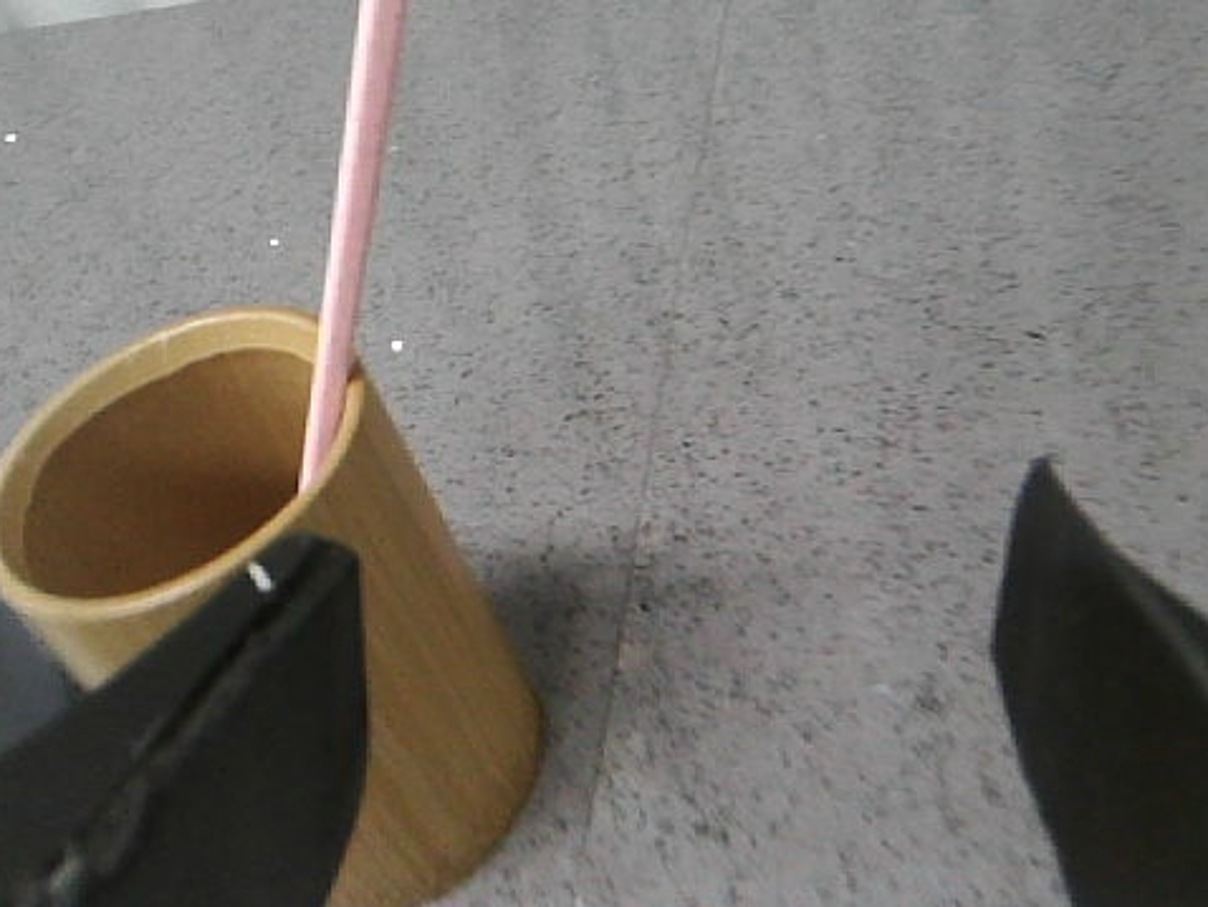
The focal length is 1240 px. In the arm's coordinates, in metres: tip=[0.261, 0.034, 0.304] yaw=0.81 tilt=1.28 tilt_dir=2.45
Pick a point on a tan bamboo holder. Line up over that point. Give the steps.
Tan bamboo holder: at (145, 481)
Going straight down, the gripper lands: below the picture
Offset right in the picture ≈ -0.147 m
Offset up in the picture ≈ 0.130 m
Picture right, in the arm's axes = (cos(yaw), sin(yaw)) = (cos(0.81), sin(0.81)) = (0.689, 0.724)
Picture up, in the arm's axes = (-sin(yaw), cos(yaw)) = (-0.724, 0.689)
Move = offset right × picture right + offset up × picture up = -0.147 × (0.689, 0.724) + 0.130 × (-0.724, 0.689) = (-0.195, -0.017) m
New position = tip + move = (0.261, 0.034) + (-0.195, -0.017) = (0.066, 0.017) m
Length of the move = √((-0.195)² + (-0.017)²) = 0.196 m
Lined up before the move (within 0.02 m)? 0.196 ≥ 0.02, so no
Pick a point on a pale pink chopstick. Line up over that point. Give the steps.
Pale pink chopstick: at (382, 6)
Going straight down, the gripper lands: below the picture
Offset right in the picture ≈ -0.045 m
Offset up in the picture ≈ 0.124 m
Picture right, in the arm's axes = (cos(yaw), sin(yaw)) = (cos(0.81), sin(0.81)) = (0.689, 0.724)
Picture up, in the arm's axes = (-sin(yaw), cos(yaw)) = (-0.724, 0.689)
Move = offset right × picture right + offset up × picture up = -0.045 × (0.689, 0.724) + 0.124 × (-0.724, 0.689) = (-0.121, 0.053) m
New position = tip + move = (0.261, 0.034) + (-0.121, 0.053) = (0.140, 0.087) m
Length of the move = √((-0.121)² + 0.053²) = 0.132 m
Lined up before the move (within 0.02 m)? 0.132 ≥ 0.02, so no
